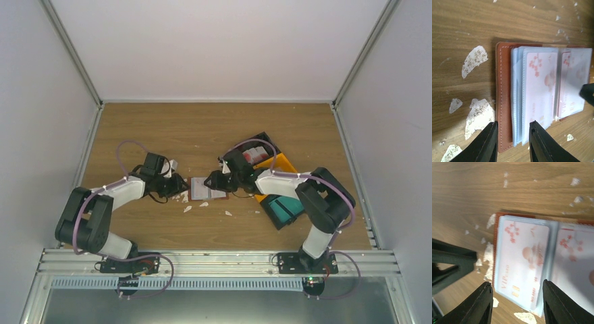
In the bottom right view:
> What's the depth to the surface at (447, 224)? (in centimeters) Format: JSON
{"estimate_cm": 29.1}
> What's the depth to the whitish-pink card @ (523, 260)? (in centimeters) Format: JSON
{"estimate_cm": 13.6}
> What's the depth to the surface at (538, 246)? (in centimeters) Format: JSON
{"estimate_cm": 12.2}
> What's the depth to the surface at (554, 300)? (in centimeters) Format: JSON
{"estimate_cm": 7.2}
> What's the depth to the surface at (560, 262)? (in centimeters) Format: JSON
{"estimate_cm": 10.7}
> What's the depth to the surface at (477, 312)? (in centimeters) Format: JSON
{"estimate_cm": 6.8}
